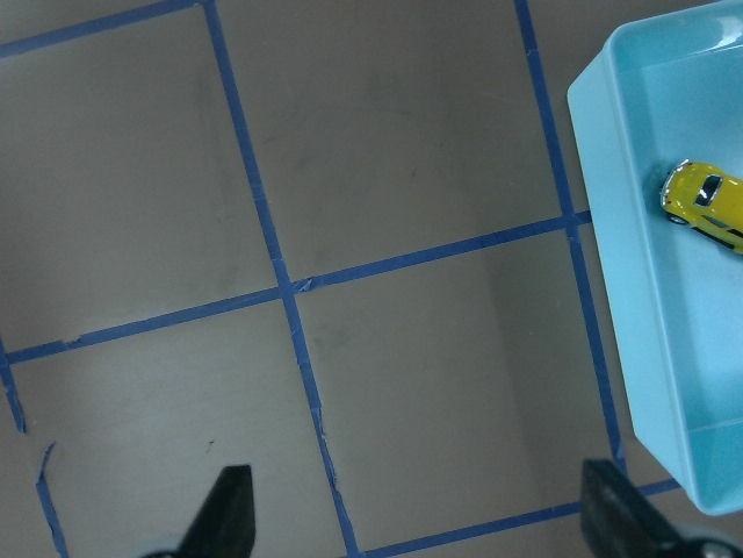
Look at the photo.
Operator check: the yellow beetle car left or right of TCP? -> right
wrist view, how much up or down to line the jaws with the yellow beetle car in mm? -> up by 91
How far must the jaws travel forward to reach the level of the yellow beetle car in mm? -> 253
